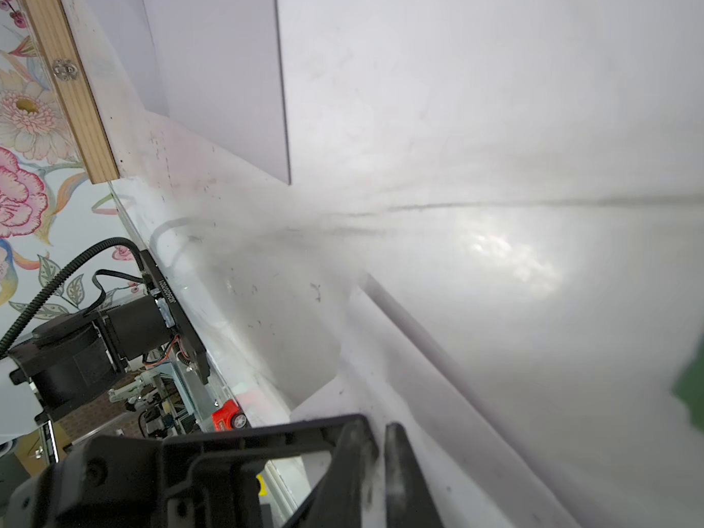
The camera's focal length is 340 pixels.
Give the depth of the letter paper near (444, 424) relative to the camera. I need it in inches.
Looks like 3.8 inches.
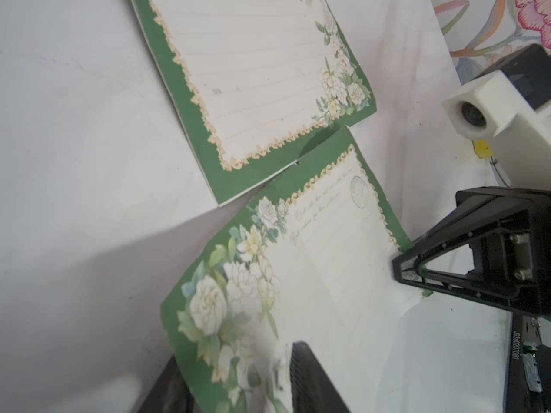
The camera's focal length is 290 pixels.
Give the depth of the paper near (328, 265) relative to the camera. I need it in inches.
Looks like 6.4 inches.
